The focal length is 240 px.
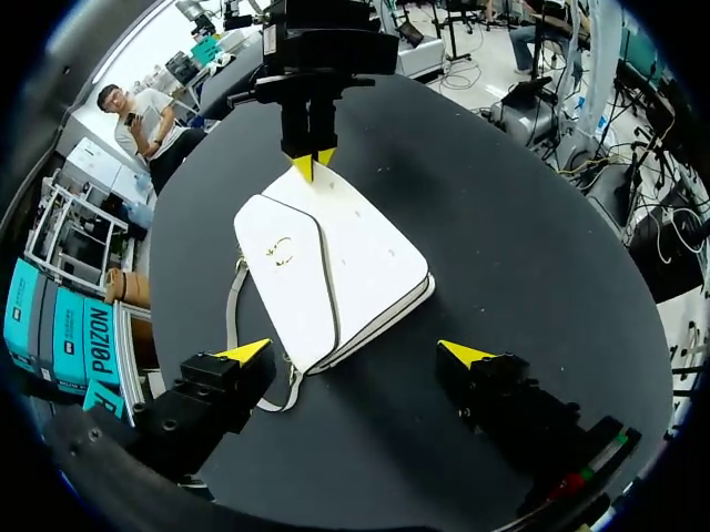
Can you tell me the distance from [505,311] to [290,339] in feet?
0.601

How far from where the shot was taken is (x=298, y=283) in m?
0.185

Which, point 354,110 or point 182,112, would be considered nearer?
point 354,110

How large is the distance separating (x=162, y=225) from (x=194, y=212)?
0.185 m

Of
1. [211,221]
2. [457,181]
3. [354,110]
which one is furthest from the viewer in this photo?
[211,221]

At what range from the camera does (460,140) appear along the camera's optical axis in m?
0.236

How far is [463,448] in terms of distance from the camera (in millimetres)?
143

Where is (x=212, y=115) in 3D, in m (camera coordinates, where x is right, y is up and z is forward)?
(-0.623, 0.648, 0.737)

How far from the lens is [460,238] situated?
204mm

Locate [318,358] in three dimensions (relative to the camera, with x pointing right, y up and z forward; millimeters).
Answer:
(-26, -69, 161)

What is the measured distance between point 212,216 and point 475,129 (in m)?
0.431

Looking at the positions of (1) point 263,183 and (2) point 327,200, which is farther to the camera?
(1) point 263,183

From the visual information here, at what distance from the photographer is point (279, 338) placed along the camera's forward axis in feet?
0.778

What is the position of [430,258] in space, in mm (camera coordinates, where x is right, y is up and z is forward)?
(70, 4, 209)

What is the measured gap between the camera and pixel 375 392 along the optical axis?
18.8 cm

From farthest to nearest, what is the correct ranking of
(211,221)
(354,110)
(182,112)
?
(182,112) → (211,221) → (354,110)

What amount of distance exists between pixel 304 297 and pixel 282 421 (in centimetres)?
15.4

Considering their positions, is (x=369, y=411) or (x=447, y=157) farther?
(x=447, y=157)

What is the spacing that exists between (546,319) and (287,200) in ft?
0.914

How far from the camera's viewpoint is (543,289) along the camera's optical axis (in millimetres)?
162

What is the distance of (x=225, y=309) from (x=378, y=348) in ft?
0.688

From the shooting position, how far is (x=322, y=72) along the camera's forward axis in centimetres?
13.6

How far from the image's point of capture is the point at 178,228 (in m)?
0.403
